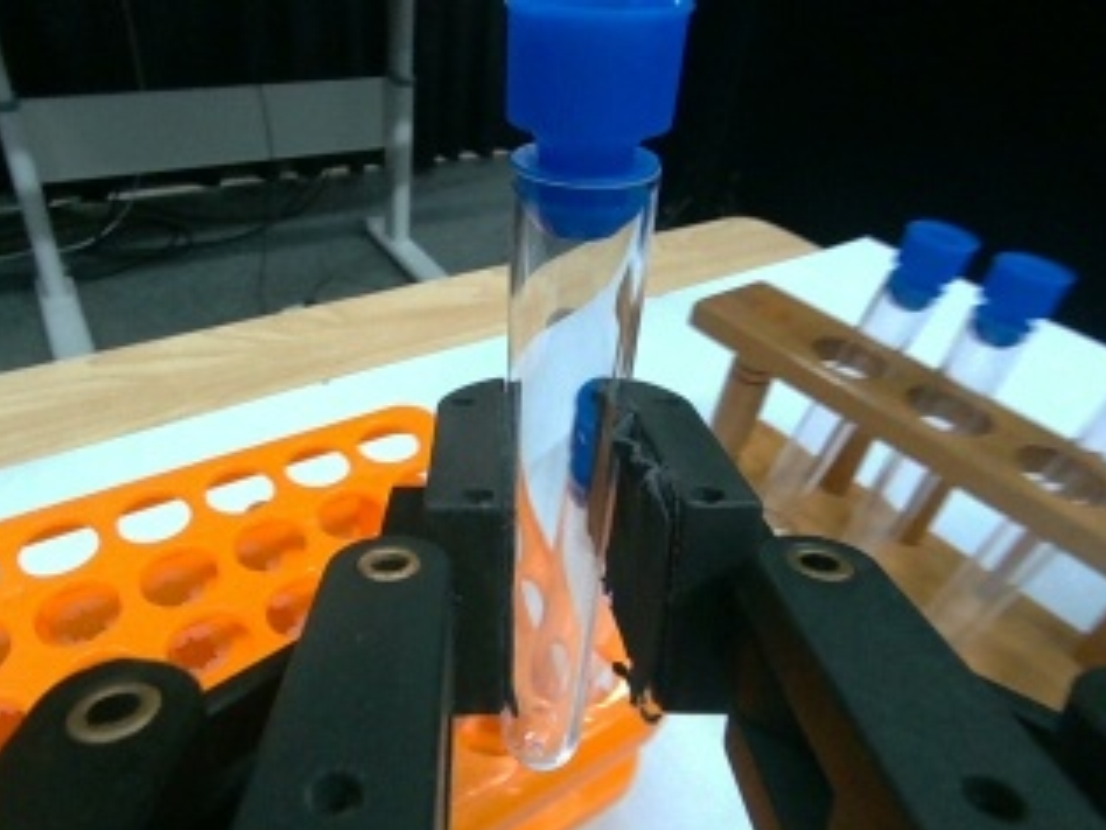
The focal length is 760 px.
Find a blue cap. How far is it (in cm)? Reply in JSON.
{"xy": [1023, 285], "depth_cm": 17.8}
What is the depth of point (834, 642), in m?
0.06
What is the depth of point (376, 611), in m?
0.06
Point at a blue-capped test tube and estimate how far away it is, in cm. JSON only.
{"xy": [593, 50], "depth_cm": 5.3}
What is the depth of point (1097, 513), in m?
0.17
